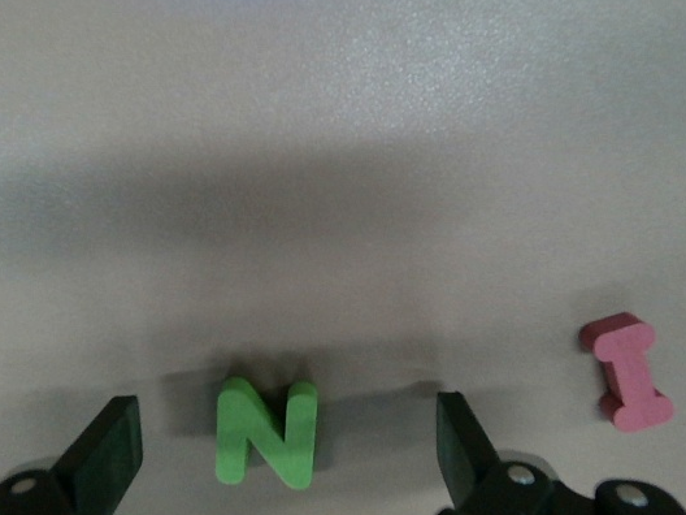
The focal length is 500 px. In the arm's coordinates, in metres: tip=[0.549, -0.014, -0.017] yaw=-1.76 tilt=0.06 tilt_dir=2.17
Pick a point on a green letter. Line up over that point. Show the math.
Green letter: pixel (246, 422)
Where the gripper would land: (289, 402)
Gap right in the image ≈ -0.010 m
Gap up in the image ≈ 0.004 m
Image right, in the arm's axes = (cos(yaw), sin(yaw)) = (cos(-1.76), sin(-1.76)) = (-0.188, -0.982)
Image up, in the arm's axes = (-sin(yaw), cos(yaw)) = (0.982, -0.188)
Move = gap right × image right + gap up × image up = -0.010 × (-0.188, -0.982) + 0.004 × (0.982, -0.188) = (0.006, 0.009) m
Target = tip + move = (0.549, -0.014) + (0.006, 0.009) = (0.555, -0.005) m
Distance to move = √(0.006² + 0.009²) = 0.011 m
Lined up before moving (within 0.02 m)? 0.011 < 0.02, so yes
